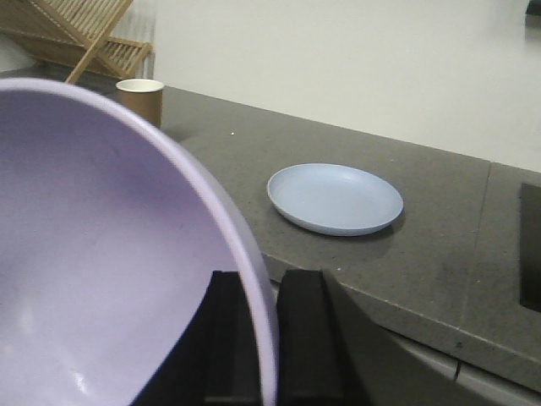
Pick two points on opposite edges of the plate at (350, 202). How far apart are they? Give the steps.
Actual size ≈ 21.9 cm
Edges: (266, 190), (403, 210)
Apparent size = sqrt((403 - 266)^2 + (210 - 190)^2) = 138 px
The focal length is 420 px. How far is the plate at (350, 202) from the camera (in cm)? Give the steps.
Depth = focal length * actual size / apparent size = 420 * 21.9 / 138 = 66.7 cm
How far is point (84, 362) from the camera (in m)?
0.156
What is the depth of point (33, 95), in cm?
10.7
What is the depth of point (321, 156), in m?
0.909
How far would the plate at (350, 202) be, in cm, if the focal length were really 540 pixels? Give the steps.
Depth = focal length * actual size / apparent size = 540 * 21.9 / 138 = 85.7 cm
